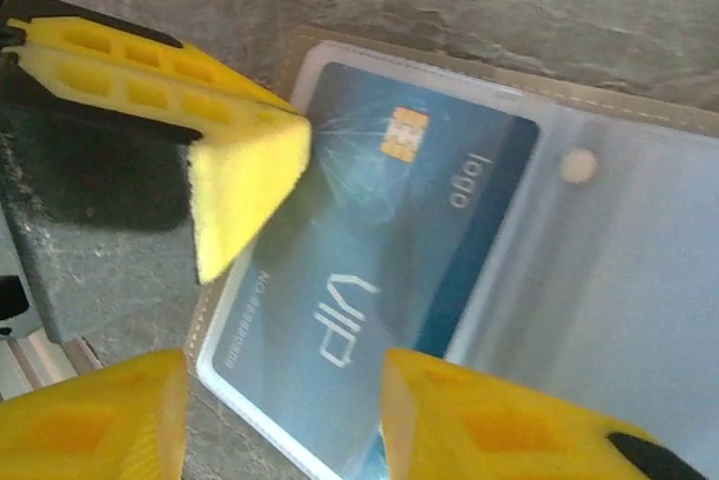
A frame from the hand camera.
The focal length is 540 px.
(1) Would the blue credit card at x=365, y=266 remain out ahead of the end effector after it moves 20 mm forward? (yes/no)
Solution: yes
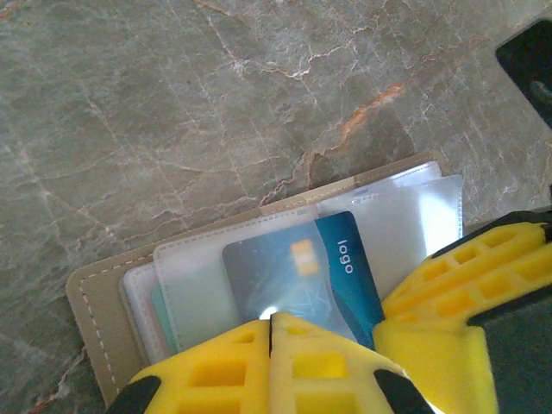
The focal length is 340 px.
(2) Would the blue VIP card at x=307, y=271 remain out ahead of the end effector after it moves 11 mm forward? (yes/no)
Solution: yes
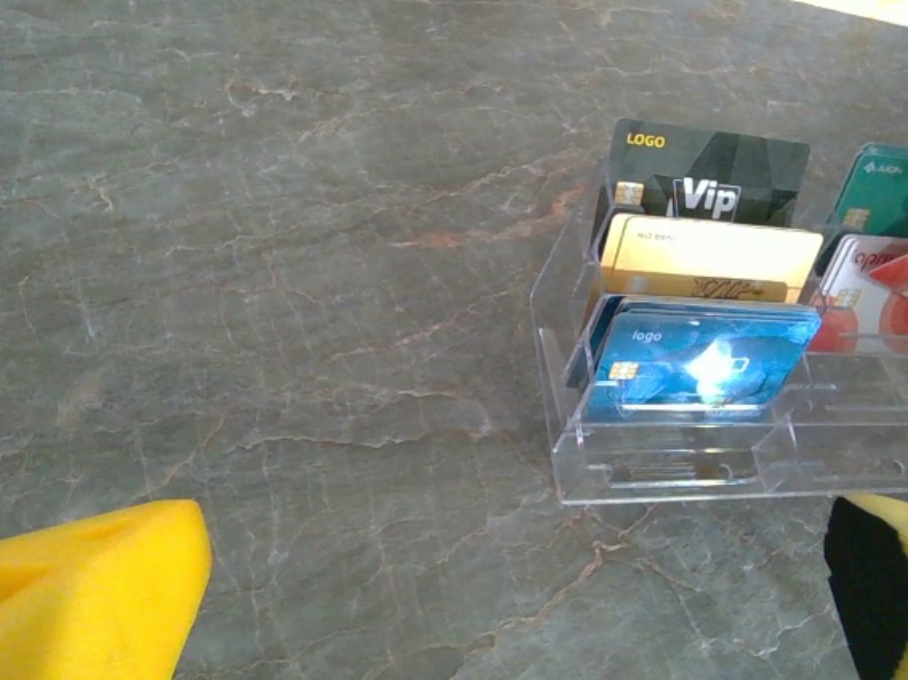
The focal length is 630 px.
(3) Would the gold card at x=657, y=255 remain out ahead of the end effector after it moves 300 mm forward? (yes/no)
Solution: no
